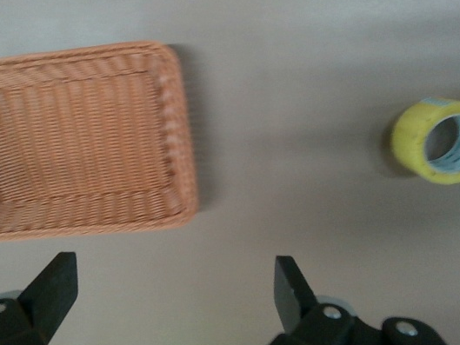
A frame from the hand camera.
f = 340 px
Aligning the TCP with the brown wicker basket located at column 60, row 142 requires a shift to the left.
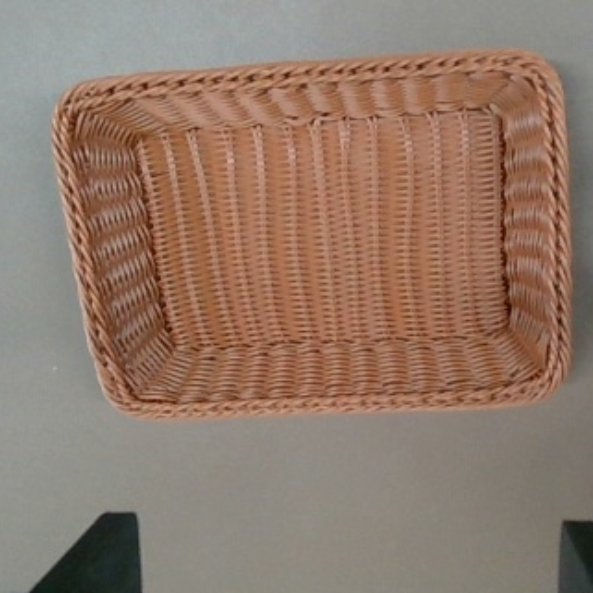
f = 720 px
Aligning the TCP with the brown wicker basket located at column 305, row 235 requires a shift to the left.
